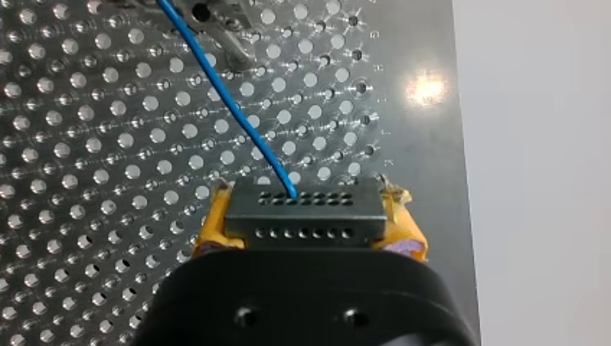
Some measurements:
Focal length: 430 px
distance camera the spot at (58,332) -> 31 cm
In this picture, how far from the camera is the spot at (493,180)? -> 33 cm
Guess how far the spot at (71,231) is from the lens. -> 30 cm
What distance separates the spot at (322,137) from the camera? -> 30 cm
